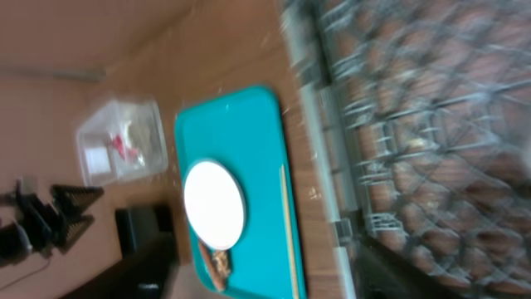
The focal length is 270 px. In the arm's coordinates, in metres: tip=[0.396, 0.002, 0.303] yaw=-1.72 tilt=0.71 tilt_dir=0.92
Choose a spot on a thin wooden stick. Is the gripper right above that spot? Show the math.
Thin wooden stick: at (283, 170)
Where the gripper would land: (408, 156)
Error right in the picture: about -0.193 m
Error up in the picture: about -0.042 m
Picture right, in the arm's axes = (cos(yaw), sin(yaw)) = (cos(-1.72), sin(-1.72)) = (-0.149, -0.989)
Picture up, in the arm's axes = (-sin(yaw), cos(yaw)) = (0.989, -0.149)
Move = error right * picture right + error up * picture up = -0.193 * (-0.149, -0.989) + (-0.042) * (0.989, -0.149) = (-0.013, 0.197) m
Goal = tip + move = (0.396, 0.002) + (-0.013, 0.197) = (0.383, 0.199) m
Distance to move = sqrt((-0.013)^2 + 0.197^2) = 0.197 m
Lined up (within 0.02 m)? 0.197 >= 0.02, so no
